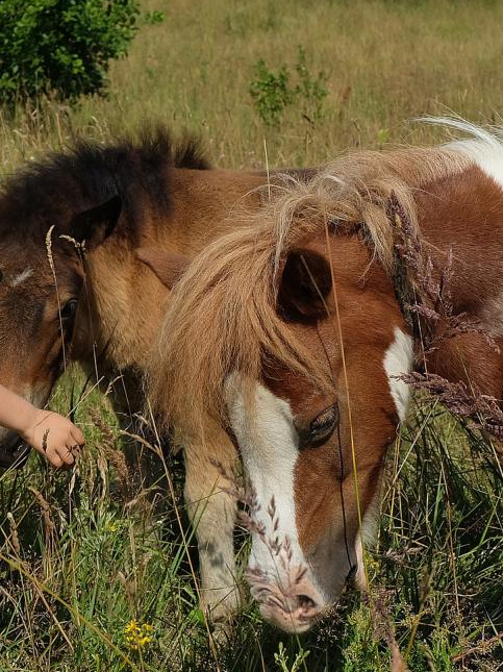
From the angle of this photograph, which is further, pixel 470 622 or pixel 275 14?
pixel 275 14

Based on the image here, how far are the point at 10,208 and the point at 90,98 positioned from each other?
564 cm

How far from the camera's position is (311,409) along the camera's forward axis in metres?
2.09

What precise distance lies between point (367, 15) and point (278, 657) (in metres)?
14.0

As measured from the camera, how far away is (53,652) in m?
2.56

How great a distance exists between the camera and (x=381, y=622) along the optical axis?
190 cm

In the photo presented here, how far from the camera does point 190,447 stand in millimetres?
3042

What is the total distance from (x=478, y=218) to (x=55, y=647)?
1778 mm

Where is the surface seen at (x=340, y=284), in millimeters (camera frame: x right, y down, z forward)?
(219, -126, 2224)

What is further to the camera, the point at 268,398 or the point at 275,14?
the point at 275,14

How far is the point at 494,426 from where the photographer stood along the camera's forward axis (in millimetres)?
1987

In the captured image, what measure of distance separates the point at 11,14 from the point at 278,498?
6.47 m

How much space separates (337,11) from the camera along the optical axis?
599 inches

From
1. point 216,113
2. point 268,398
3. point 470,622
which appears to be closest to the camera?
point 268,398

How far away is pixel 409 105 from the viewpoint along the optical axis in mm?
8265

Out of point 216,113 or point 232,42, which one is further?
point 232,42

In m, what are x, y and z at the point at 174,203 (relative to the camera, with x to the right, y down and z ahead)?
(-0.30, -0.52, 3.53)

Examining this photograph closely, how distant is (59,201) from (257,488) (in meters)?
1.66

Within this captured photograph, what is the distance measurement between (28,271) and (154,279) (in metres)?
0.54

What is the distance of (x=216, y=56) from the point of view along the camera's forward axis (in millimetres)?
11780

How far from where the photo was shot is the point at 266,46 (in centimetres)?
1231

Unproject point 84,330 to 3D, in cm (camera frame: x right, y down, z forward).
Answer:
(-62, -2, 333)

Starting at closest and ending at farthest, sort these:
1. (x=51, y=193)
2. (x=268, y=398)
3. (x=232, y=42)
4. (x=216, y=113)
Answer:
1. (x=268, y=398)
2. (x=51, y=193)
3. (x=216, y=113)
4. (x=232, y=42)
